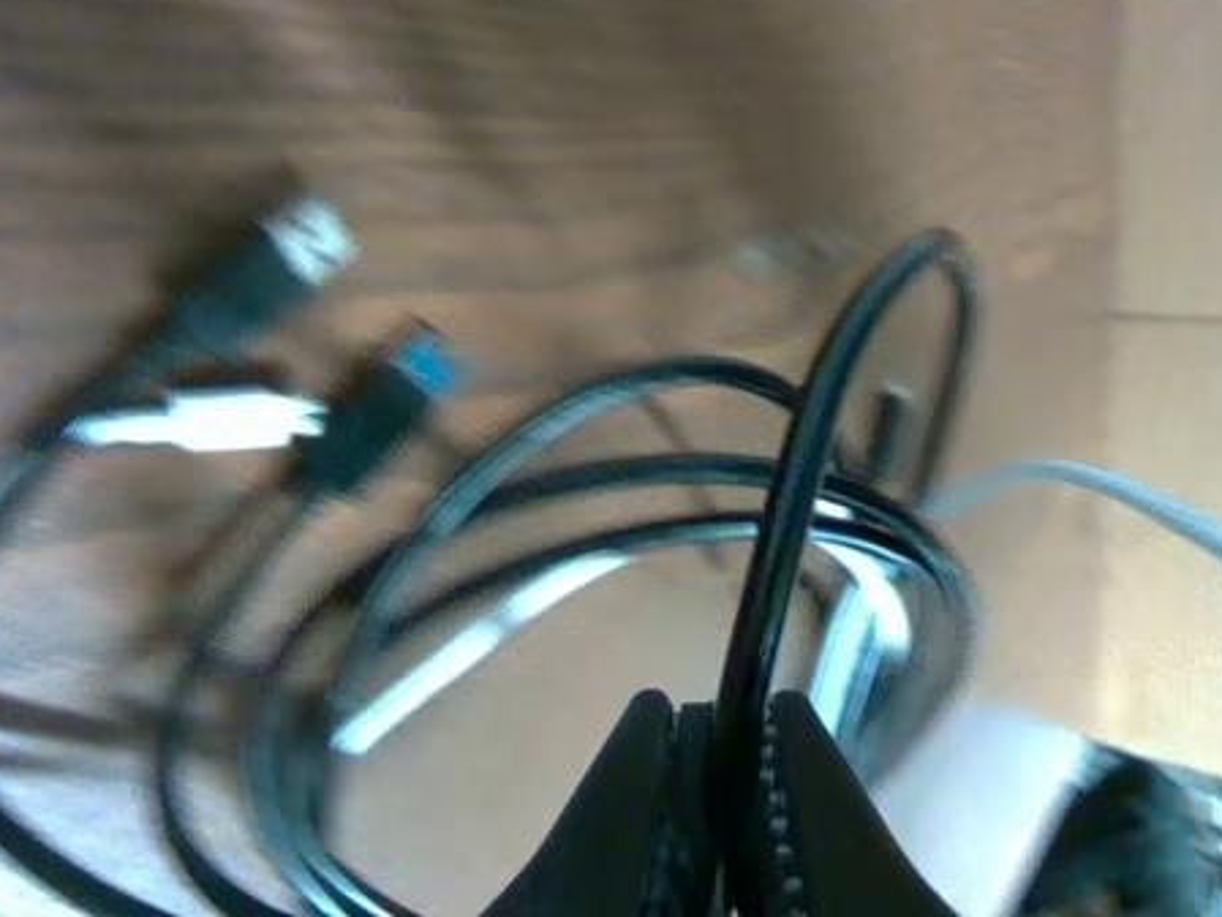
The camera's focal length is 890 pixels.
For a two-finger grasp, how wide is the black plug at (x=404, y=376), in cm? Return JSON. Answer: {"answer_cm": 1.4}
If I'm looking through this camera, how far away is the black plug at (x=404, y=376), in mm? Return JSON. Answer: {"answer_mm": 191}
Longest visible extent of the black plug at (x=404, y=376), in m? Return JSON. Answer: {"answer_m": 0.044}
